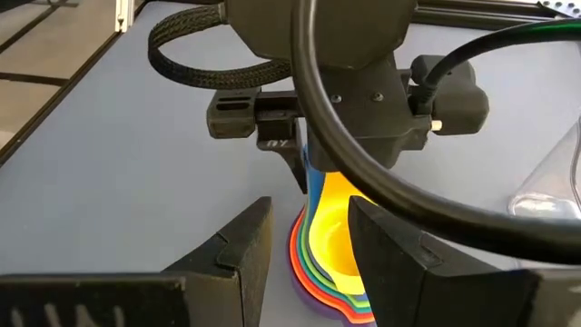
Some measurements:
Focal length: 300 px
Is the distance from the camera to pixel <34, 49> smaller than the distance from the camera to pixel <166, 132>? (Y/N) N
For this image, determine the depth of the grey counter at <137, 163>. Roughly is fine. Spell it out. thirty-one centimetres
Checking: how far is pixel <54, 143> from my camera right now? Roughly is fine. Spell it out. thirty-two centimetres
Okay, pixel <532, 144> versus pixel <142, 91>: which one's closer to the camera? pixel <532, 144>
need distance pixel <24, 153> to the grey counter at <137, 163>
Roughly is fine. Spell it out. thirteen centimetres
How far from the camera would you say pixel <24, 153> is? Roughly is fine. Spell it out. thirty-two centimetres
